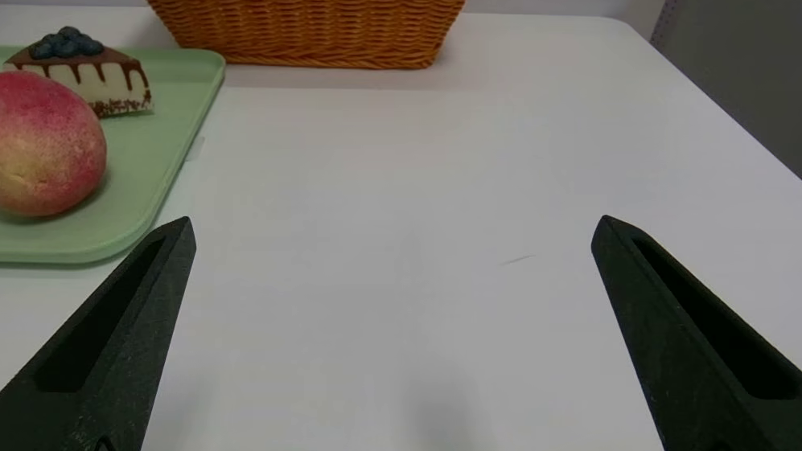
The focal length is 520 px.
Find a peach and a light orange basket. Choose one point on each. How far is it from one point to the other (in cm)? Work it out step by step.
Peach: at (30, 141), depth ≈ 25.8 cm
Light orange basket: at (280, 14), depth ≈ 41.8 cm
Difference in the image plane ≈ 17.3 cm
Depth difference = 41.8 - 25.8 = 16.0 cm
Straight-line distance = sqrt(difference in the image plane^2 + depth difference^2) = sqrt(17.3^2 + 16.0^2) = 23.6 cm
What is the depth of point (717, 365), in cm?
7.6
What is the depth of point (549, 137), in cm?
37.3
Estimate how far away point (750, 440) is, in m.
0.07
